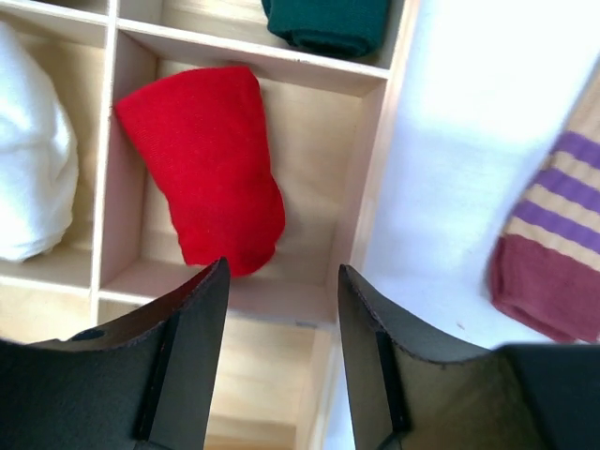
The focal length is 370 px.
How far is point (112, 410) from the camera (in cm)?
6.0
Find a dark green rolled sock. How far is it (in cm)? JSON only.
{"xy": [328, 22], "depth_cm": 13.8}
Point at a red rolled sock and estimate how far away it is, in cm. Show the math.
Pixel: (207, 169)
Opposite edges: (175, 74), (265, 264)
Size in the image = sqrt((265 - 175)^2 + (264 - 74)^2) = 210 px
True size ≈ 9.4 cm
Distance = focal length * true size / size in the image = 370 * 9.4 / 210 = 16.6 cm
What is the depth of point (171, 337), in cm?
8.3
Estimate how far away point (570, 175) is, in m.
0.195
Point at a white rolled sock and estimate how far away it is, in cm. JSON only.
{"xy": [28, 159], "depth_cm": 16.3}
